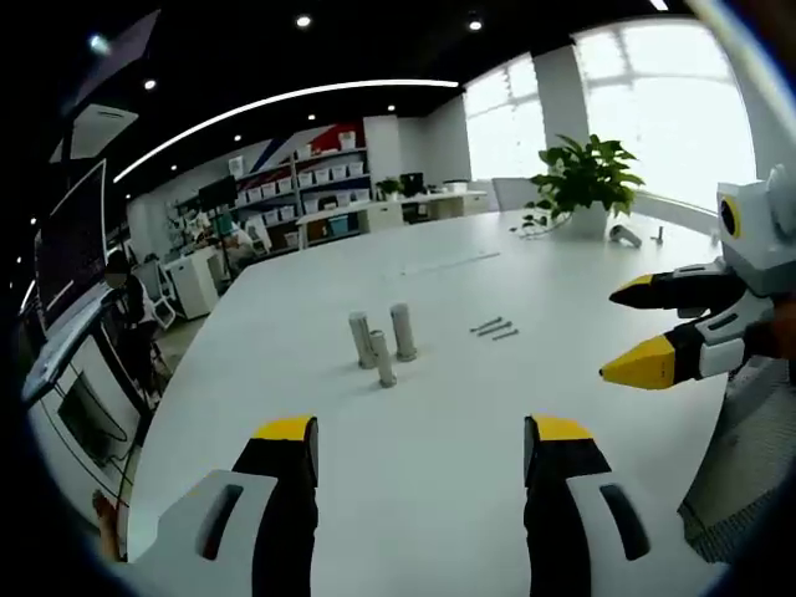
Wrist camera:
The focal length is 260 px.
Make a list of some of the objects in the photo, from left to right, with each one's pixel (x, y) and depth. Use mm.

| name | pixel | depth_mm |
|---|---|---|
| white storage bin | [271, 217] | 4330 |
| white storage bin | [286, 213] | 4406 |
| white storage bin | [322, 175] | 4369 |
| white storage bin | [347, 139] | 4321 |
| white cylindrical object | [358, 325] | 273 |
| white storage bin | [360, 194] | 4743 |
| white cylindrical object | [387, 378] | 260 |
| green potted plant | [389, 188] | 3149 |
| white cylindrical object | [399, 312] | 275 |
| green potted plant | [591, 180] | 627 |

